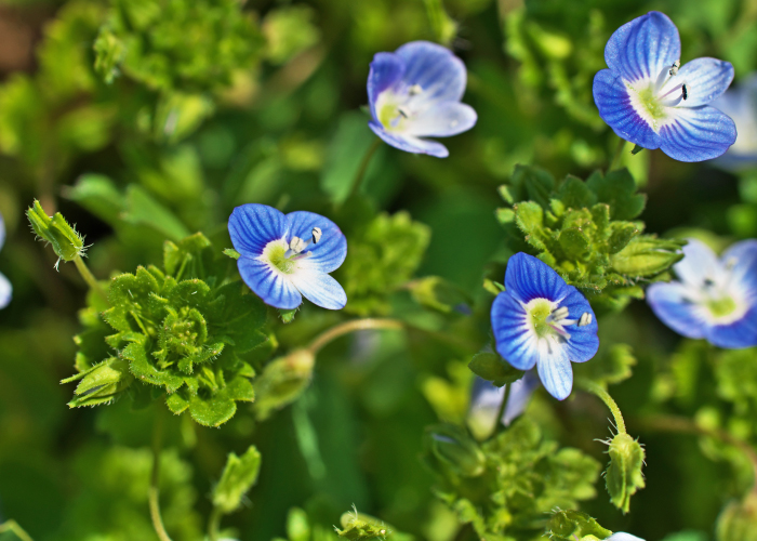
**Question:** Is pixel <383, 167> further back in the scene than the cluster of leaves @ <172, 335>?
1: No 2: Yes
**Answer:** 2

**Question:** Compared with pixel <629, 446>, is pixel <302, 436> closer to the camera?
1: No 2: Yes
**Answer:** 1

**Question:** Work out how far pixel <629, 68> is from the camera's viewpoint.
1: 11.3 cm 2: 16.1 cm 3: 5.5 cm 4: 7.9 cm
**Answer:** 4

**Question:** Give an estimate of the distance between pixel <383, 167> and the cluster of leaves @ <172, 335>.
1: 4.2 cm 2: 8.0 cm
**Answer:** 1

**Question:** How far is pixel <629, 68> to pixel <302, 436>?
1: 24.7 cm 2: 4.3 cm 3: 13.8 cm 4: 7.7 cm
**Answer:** 2

